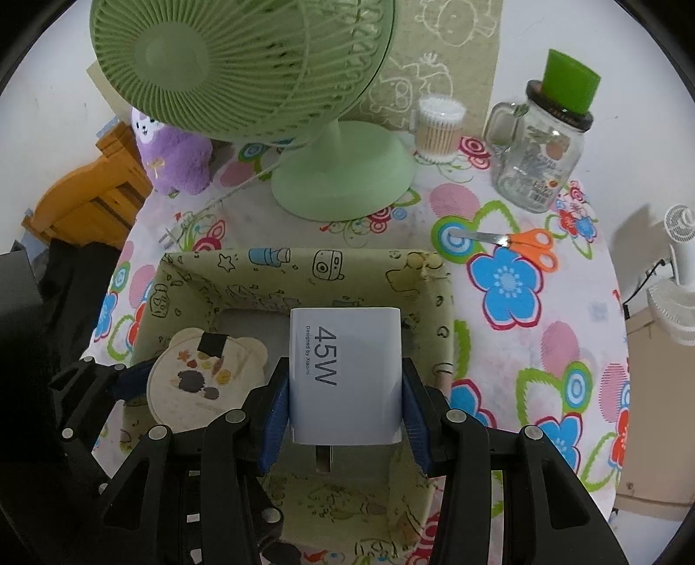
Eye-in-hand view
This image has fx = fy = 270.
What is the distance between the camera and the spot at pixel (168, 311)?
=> 16.8 cm
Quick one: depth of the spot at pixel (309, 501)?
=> 12.5 cm
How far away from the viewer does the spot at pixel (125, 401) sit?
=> 11.3 cm
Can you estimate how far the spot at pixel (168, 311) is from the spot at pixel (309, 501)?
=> 16.2 cm
